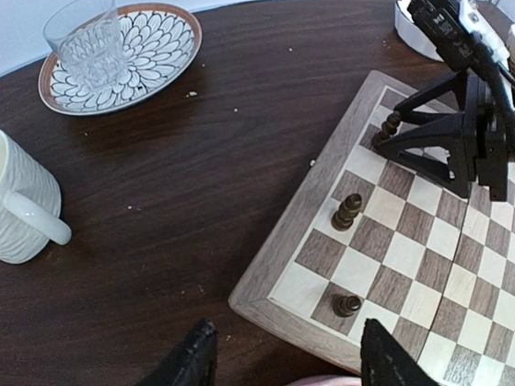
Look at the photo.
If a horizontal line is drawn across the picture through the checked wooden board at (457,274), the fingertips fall below it.
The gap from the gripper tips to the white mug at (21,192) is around 23.0 centimeters.
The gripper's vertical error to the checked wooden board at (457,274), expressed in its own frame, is 8.0 centimeters down.
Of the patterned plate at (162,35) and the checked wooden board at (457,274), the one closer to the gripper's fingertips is the checked wooden board.
